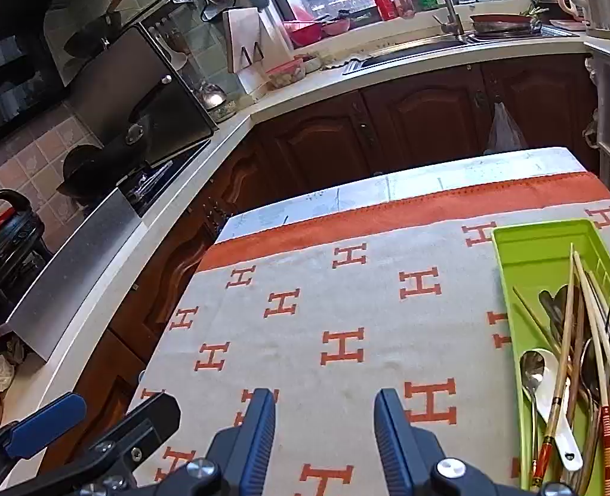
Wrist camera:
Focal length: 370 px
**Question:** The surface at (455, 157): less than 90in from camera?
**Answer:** yes

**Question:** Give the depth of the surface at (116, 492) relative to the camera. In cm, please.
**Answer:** 6.5cm

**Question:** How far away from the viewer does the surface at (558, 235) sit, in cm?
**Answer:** 32.1cm

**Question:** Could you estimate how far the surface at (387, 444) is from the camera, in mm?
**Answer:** 89mm

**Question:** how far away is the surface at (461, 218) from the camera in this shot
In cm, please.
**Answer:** 45.3cm

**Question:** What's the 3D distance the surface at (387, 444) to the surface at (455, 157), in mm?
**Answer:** 1124mm

